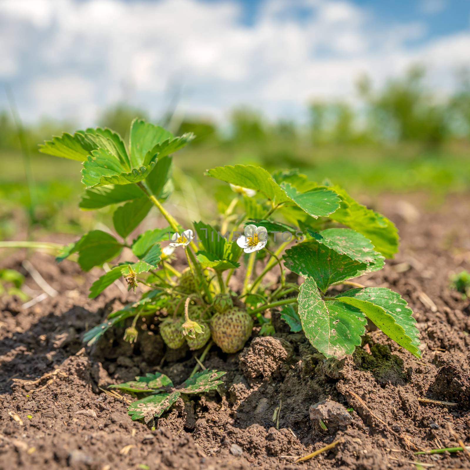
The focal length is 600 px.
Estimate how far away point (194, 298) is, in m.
0.382
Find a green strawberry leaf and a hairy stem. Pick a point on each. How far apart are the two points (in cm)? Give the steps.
Green strawberry leaf: pixel (325, 264), depth: about 36.4 cm
Hairy stem: pixel (199, 274), depth: about 38.1 cm
Offset in the image plane: about 7.7 cm
Depth offset = 38.1 - 36.4 = 1.7 cm
Total distance = sqrt(offset in the image plane^2 + depth offset^2) = sqrt(7.7^2 + 1.7^2) = 7.9 cm
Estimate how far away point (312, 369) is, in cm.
35.7
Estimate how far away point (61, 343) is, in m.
0.412
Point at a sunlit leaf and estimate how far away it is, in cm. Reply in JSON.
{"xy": [386, 314], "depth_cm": 32.2}
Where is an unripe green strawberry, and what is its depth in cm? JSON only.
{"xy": [231, 329], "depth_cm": 36.8}
